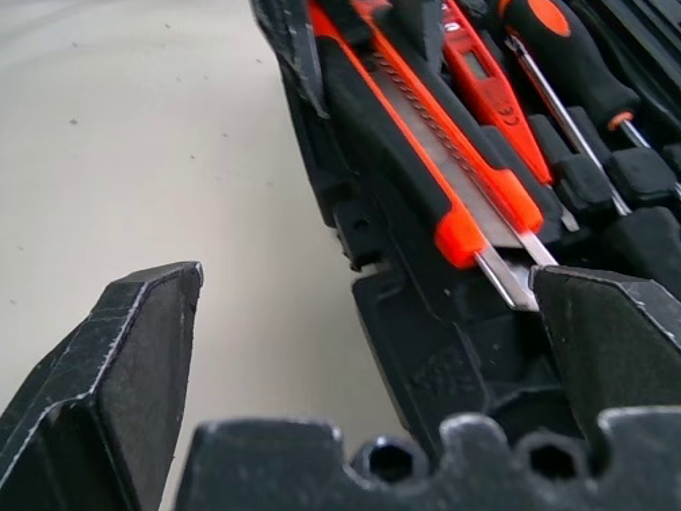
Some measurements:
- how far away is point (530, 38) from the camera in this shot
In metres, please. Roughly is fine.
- 0.22m
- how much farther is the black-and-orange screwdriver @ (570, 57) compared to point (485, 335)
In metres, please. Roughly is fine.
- 0.06m
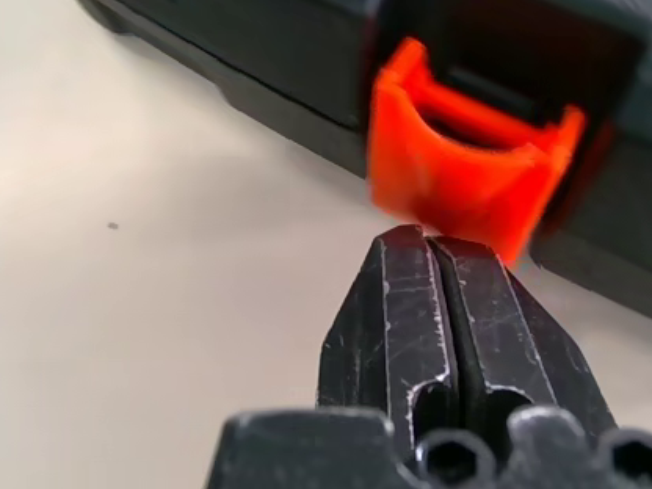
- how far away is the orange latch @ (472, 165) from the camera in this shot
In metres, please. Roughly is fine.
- 0.08m
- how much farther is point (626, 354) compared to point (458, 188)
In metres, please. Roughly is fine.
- 0.03m
